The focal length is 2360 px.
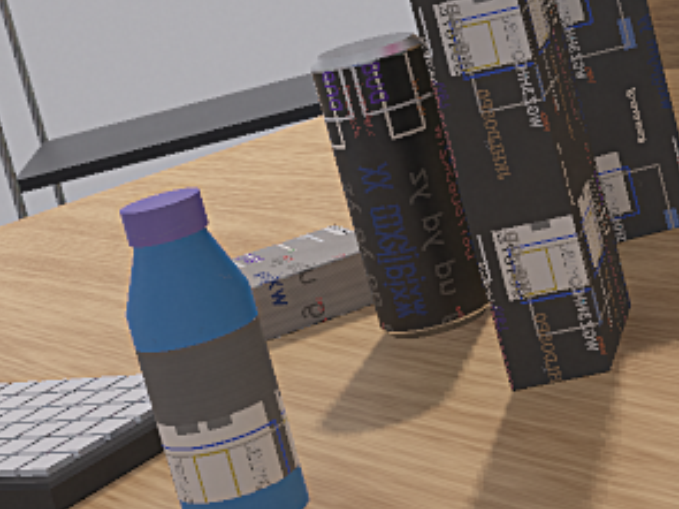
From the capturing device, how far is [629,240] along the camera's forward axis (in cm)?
115.8

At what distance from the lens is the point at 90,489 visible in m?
0.979

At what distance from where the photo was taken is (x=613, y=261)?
1.014 m

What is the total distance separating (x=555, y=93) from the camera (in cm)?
95.9

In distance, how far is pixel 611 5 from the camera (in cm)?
113.3

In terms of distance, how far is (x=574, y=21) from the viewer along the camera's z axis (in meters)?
1.136

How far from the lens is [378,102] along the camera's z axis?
105.6 cm

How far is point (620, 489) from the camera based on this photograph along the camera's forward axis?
2.659 feet
